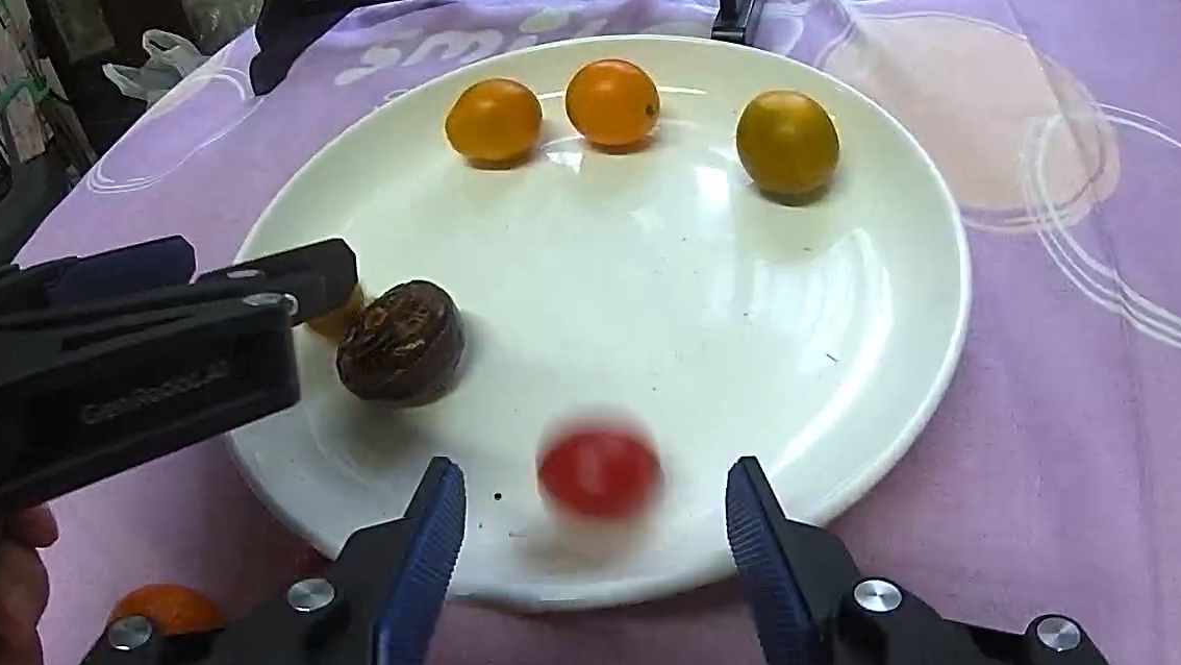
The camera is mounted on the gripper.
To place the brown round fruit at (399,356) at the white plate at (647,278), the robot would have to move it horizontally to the right in the image.
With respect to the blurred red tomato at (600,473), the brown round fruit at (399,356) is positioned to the left in the frame.
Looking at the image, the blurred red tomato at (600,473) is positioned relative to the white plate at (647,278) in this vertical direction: down.
